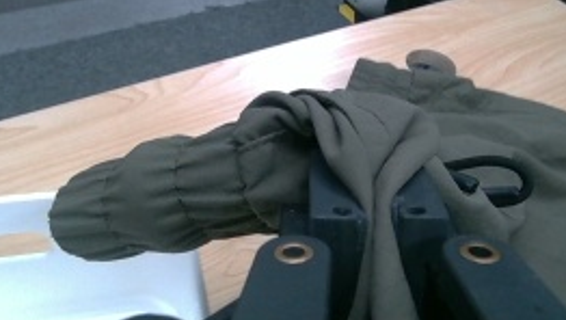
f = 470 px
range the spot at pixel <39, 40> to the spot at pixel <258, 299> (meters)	1.50
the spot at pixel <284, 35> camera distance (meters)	1.46
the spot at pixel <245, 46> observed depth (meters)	1.41
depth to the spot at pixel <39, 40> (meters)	1.36
